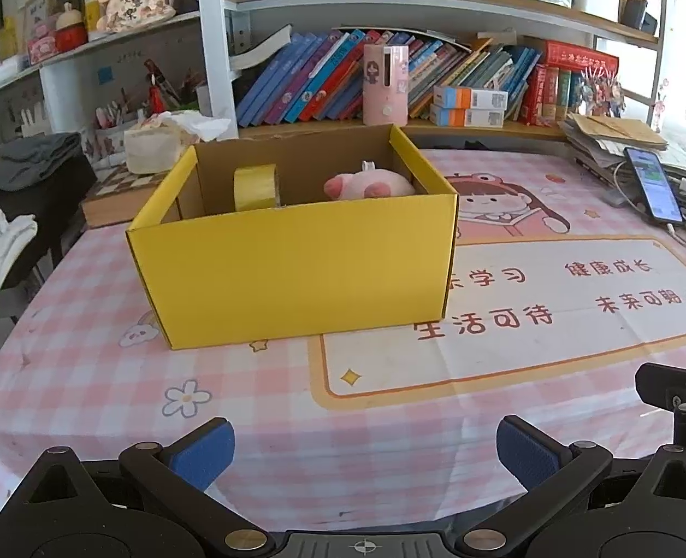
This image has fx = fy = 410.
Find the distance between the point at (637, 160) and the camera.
21.6 in.
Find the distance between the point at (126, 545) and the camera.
2.0 in.
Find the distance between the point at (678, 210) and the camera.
19.6 in.
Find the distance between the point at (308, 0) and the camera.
26.1 in.
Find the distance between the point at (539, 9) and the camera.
23.8 in.
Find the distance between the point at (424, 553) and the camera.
2.0 in.
